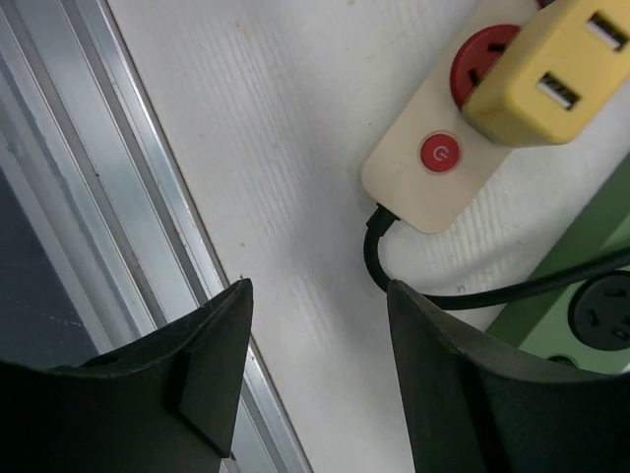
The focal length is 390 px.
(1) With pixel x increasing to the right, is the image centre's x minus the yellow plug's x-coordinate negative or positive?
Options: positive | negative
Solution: negative
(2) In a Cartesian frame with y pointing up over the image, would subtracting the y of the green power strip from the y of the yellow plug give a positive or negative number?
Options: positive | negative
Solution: positive
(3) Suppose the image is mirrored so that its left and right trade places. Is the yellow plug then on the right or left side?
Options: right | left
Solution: left
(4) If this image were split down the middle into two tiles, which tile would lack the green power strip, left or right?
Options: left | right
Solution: left
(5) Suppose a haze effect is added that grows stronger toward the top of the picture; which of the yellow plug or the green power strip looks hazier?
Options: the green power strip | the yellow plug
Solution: the yellow plug
